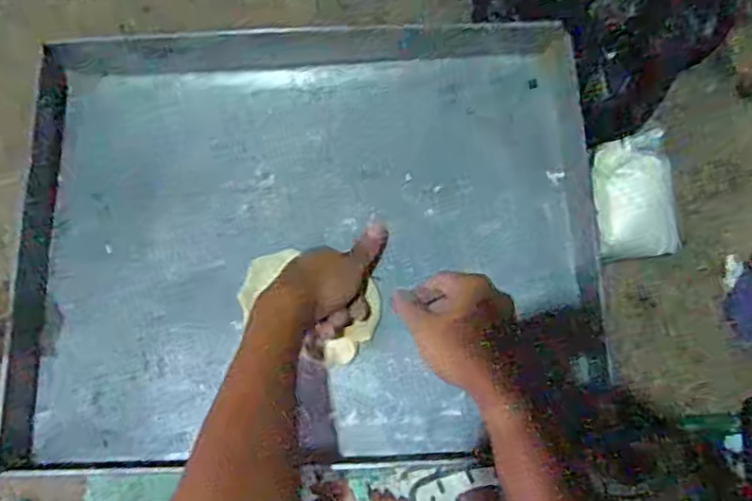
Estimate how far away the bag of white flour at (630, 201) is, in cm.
60.1
